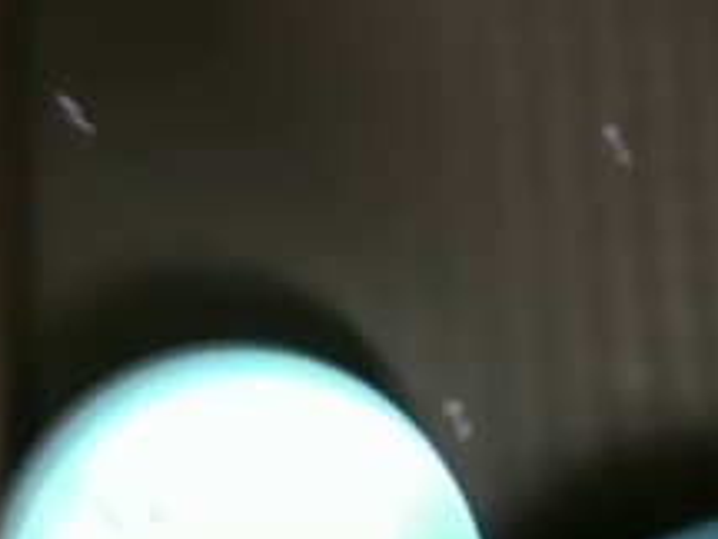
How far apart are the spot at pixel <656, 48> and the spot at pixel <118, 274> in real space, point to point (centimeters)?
19.0 cm

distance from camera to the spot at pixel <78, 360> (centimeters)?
29.9 cm

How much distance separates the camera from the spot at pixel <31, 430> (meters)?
0.292 m

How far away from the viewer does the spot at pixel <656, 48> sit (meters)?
0.369 m

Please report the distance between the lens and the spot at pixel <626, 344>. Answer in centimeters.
34.5 cm

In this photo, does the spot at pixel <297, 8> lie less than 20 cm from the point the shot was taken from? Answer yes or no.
no

